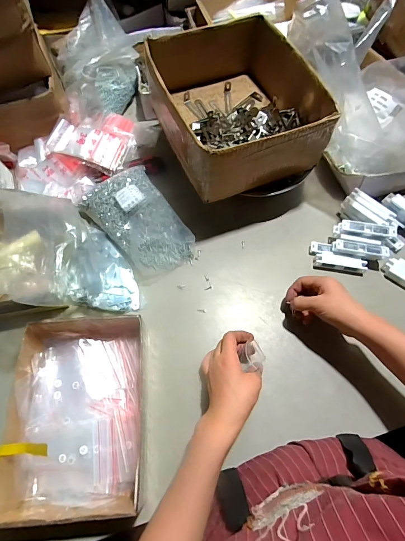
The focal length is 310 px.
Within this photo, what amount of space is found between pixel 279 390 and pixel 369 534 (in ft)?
0.957

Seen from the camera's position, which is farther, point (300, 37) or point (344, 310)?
point (300, 37)

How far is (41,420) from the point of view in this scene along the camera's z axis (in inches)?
17.66

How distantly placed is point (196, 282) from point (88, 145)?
365 mm

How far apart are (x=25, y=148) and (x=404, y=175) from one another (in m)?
0.805

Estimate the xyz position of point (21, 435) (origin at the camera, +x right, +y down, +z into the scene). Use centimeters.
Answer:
(-25.0, 22.8, 43.0)

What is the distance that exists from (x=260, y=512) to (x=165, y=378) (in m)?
0.259

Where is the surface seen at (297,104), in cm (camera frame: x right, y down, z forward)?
(18.3, -31.9, 59.9)

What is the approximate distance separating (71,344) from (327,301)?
0.411 m

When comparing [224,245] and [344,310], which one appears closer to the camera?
[344,310]

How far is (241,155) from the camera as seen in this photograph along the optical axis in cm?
48.3

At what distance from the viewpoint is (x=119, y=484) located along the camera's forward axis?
426 mm

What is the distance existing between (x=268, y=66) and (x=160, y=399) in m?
0.667

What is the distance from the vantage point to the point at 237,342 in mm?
484

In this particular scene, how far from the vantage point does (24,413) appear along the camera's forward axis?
0.441 meters

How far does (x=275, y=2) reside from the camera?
0.781 metres

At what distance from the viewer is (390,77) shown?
634 millimetres

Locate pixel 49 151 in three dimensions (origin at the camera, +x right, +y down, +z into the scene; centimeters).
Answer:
(-32.8, -25.5, 66.7)

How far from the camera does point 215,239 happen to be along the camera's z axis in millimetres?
616

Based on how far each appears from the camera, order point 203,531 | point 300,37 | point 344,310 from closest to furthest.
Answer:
point 203,531
point 344,310
point 300,37

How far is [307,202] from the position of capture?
2.143 feet

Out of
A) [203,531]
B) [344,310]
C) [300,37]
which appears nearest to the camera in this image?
[203,531]
